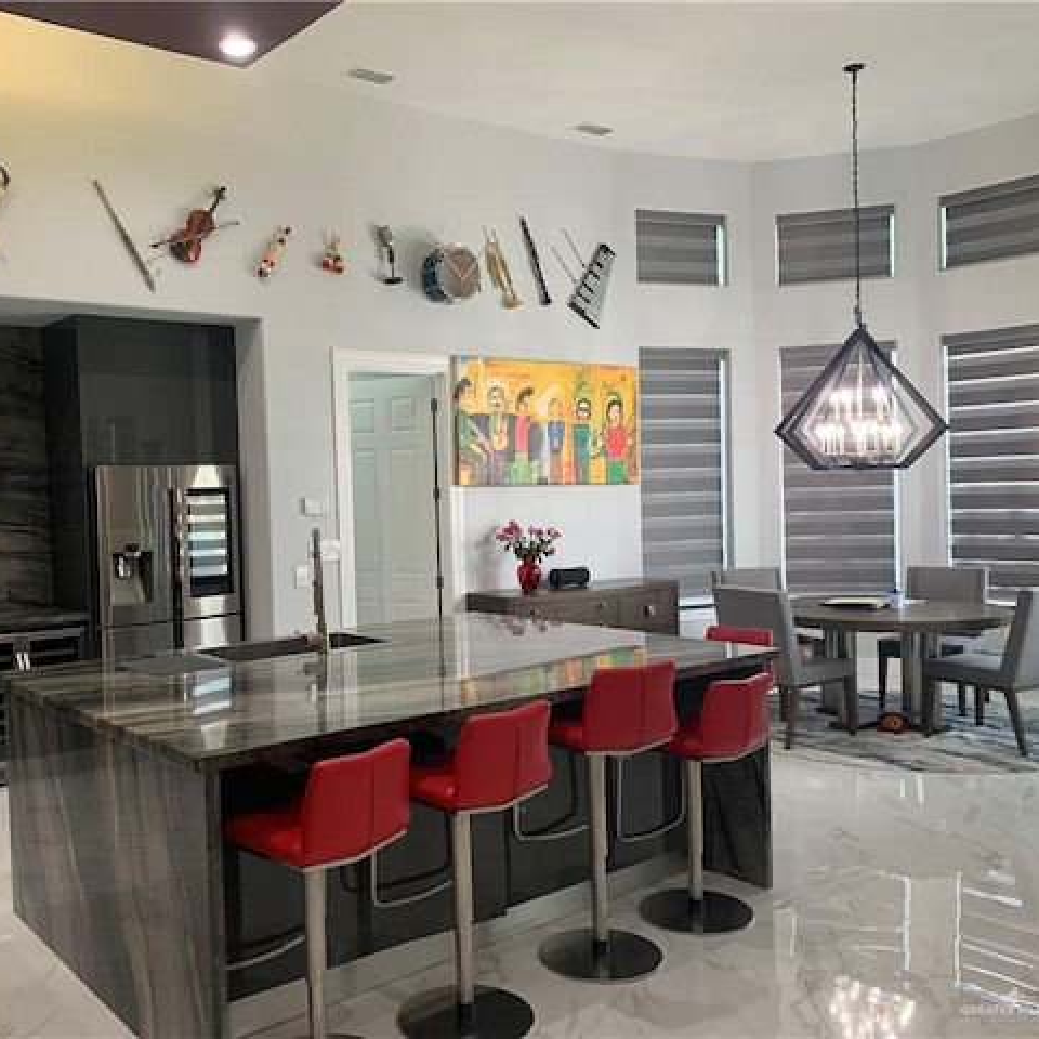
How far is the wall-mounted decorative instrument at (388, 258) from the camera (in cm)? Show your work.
Opposite edges: (384, 224), (392, 285)
True span ≈ 37.1 cm
Span in the image = √((392 − 384)² + (285 − 224)²) = 62 px
Focal length ≈ 1090 px
Distance from the camera = focal length × true span / span in the image = 1090 × 37.1 / 62 = 652.2 cm
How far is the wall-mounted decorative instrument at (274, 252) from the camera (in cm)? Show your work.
Opposite edges: (289, 226), (259, 279)
True span ≈ 33.8 cm
Span in the image = √((289 − 259)² + (279 − 226)²) = 61 px
Distance from the camera = focal length × true span / span in the image = 1090 × 33.8 / 61 = 604.0 cm
